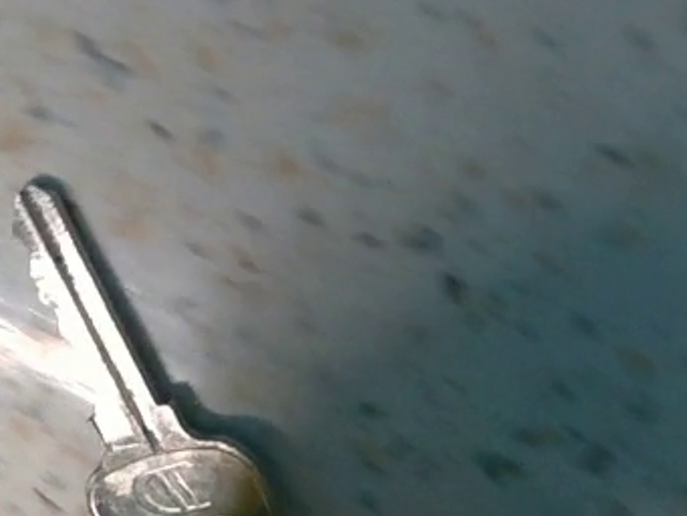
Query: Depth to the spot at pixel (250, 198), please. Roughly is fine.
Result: 81 mm
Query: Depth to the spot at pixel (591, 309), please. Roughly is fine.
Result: 81 mm
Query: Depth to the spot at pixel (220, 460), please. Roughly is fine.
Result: 88 mm
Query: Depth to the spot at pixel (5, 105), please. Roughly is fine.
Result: 81 mm
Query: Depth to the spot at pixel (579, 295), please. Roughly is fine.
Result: 80 mm
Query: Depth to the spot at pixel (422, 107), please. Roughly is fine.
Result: 77 mm
